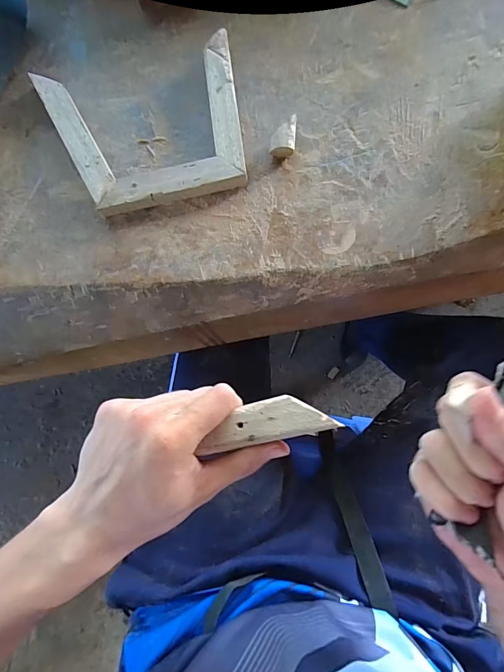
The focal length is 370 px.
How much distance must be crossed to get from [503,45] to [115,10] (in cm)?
39.9

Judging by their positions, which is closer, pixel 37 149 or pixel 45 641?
pixel 37 149

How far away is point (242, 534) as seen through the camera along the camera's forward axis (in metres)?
0.42

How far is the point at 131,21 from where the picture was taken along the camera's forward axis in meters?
0.40

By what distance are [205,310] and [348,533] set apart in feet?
0.98

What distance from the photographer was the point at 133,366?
3.474 feet

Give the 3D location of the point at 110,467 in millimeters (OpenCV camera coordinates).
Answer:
(-87, 81, 230)

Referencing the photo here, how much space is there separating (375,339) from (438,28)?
51.9 cm

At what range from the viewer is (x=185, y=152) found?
364mm

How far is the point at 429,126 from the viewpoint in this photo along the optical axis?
352 millimetres

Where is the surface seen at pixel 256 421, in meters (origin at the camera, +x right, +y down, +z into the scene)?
(0.003, 0.053, 0.233)

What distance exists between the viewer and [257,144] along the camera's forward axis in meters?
0.36

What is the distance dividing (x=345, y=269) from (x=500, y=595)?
25.3 cm

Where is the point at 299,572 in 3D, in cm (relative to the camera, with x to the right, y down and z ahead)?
(4.8, 24.3, 38.2)

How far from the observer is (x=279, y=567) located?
38.1cm

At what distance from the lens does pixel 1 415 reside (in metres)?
1.08

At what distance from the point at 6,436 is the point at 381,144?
3.973ft

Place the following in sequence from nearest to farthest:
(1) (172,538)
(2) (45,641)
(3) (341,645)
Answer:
1. (3) (341,645)
2. (1) (172,538)
3. (2) (45,641)

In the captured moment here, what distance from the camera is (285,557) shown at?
38.3 cm

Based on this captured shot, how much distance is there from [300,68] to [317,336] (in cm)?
71.6

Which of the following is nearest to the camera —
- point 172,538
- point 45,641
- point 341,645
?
point 341,645

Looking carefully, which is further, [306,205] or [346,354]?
[346,354]

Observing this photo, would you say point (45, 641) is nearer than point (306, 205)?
No
